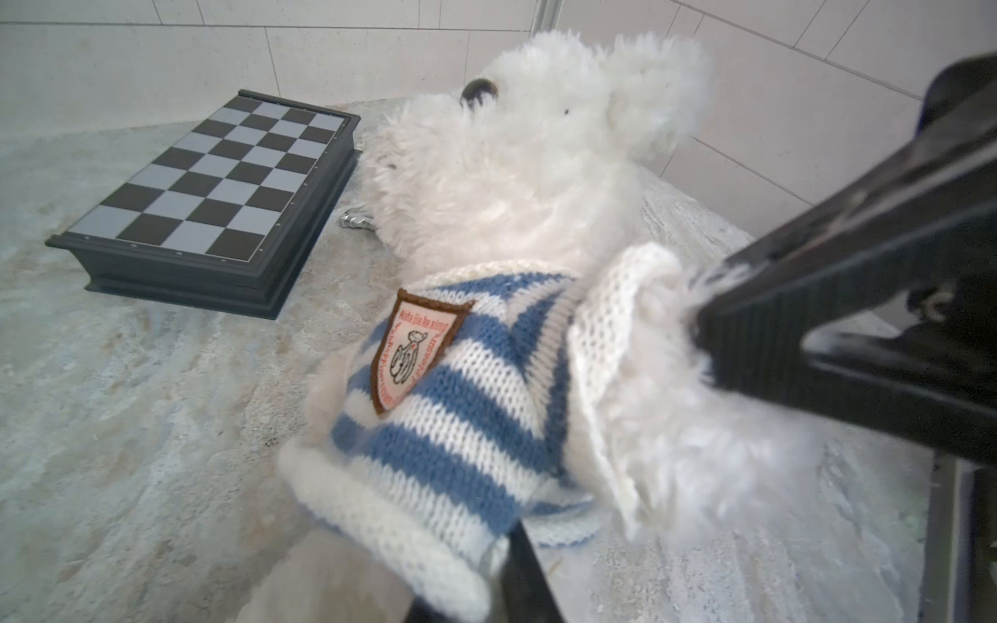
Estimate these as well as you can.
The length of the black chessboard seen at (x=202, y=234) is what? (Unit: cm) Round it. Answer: about 23 centimeters
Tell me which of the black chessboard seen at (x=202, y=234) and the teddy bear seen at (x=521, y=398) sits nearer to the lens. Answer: the teddy bear
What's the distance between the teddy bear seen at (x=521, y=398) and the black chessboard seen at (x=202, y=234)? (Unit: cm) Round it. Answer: about 28 centimeters
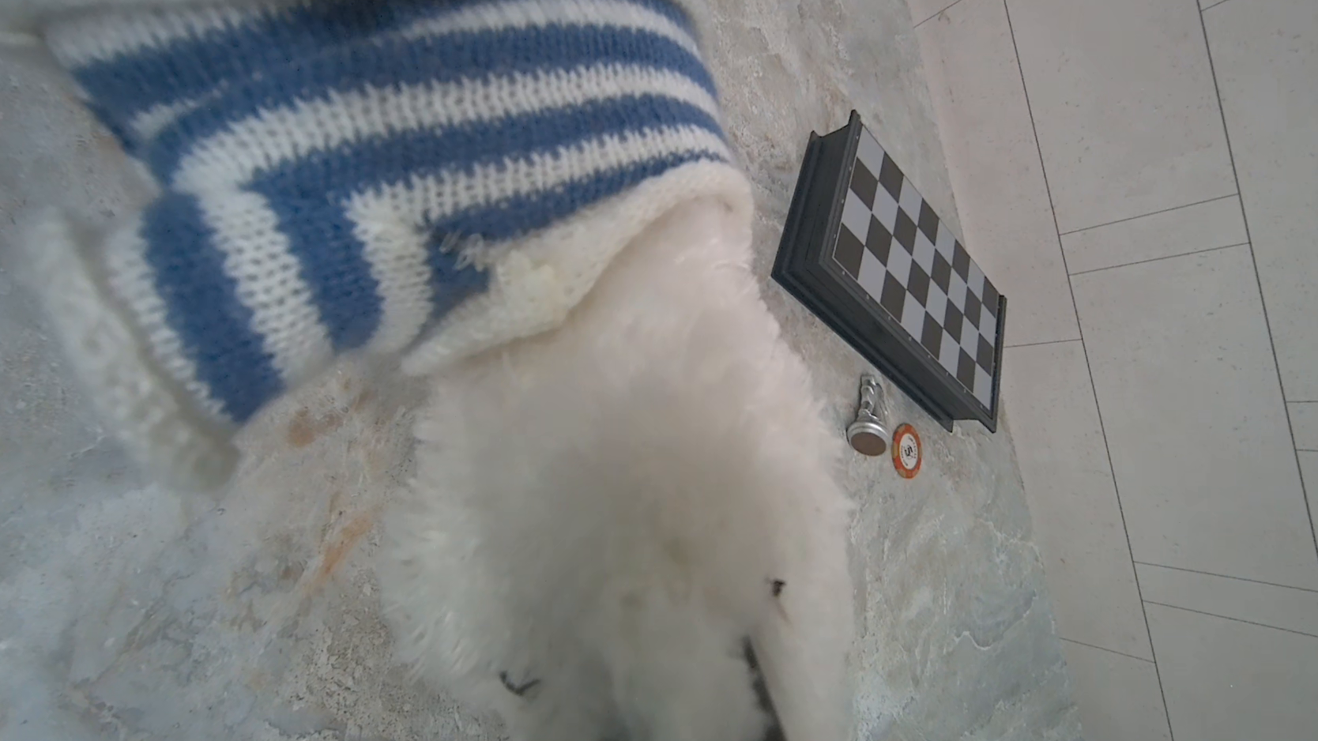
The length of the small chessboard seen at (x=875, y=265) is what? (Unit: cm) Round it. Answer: about 25 centimeters
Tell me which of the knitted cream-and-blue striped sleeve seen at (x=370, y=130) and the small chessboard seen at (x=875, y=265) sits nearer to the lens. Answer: the knitted cream-and-blue striped sleeve
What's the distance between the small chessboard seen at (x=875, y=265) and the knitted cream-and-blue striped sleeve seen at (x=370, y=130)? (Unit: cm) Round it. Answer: about 35 centimeters
